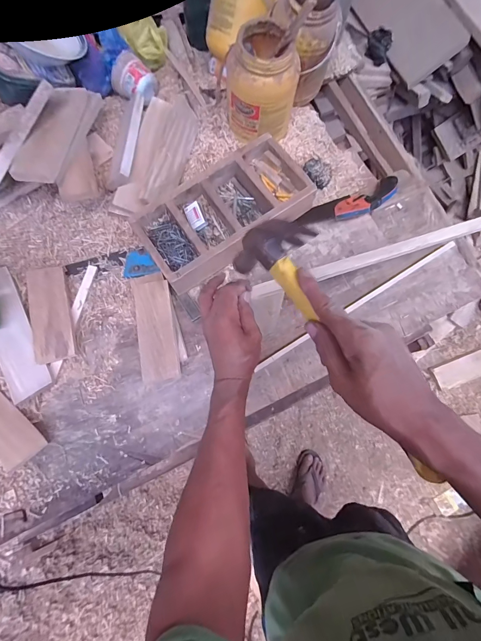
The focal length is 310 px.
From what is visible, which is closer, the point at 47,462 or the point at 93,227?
the point at 47,462

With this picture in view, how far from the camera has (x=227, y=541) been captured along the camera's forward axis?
0.310 metres

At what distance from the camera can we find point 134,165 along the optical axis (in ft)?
2.302

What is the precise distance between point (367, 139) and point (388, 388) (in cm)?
83.5

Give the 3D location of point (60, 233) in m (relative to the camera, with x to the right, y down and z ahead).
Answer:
(-0.415, -0.199, 0.715)

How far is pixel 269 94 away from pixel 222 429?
0.666 metres

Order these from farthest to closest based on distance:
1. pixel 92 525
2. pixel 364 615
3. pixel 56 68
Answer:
1. pixel 92 525
2. pixel 56 68
3. pixel 364 615

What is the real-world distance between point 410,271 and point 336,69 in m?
0.616

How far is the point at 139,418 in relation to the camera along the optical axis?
0.632m

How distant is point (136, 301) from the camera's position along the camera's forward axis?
2.146 feet

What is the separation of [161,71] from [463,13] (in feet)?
3.067

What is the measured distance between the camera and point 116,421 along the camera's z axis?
24.84 inches

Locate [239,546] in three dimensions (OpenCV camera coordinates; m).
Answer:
(-0.001, 0.231, 0.317)

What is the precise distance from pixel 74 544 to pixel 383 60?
1.795 metres

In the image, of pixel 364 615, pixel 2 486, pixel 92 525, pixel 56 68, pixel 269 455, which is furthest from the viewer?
pixel 269 455

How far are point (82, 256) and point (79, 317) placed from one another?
5.67 inches

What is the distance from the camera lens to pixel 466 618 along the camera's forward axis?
293 mm

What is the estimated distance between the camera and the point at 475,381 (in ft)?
4.540

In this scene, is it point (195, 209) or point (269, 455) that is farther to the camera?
point (269, 455)

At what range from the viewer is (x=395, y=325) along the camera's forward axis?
702 mm

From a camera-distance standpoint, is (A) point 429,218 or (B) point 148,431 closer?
(B) point 148,431

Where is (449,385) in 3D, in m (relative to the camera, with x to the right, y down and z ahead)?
(0.921, 0.287, 1.374)

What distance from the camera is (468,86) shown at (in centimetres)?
107.7
